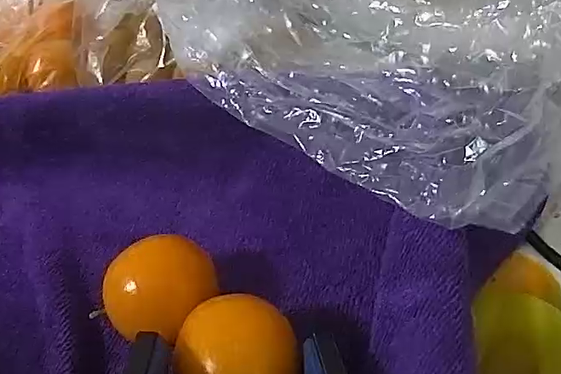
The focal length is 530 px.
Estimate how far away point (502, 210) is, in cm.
11.5
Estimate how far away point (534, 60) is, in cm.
12.8
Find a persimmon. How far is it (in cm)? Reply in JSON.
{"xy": [155, 282], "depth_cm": 13.7}
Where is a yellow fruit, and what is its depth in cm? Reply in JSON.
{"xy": [529, 348], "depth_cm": 13.1}
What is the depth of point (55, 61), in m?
0.261
